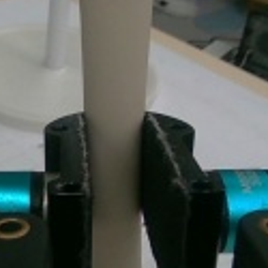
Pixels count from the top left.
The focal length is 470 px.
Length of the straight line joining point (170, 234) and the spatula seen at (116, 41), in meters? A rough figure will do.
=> Around 0.03 meters, point to point.
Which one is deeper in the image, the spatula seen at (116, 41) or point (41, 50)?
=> Point (41, 50) is more distant.
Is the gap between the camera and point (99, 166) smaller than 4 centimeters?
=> no
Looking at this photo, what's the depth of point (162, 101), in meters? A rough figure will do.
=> Roughly 0.46 meters.
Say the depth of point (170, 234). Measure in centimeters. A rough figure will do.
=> 8 centimeters or so.
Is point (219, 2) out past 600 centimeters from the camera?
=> no
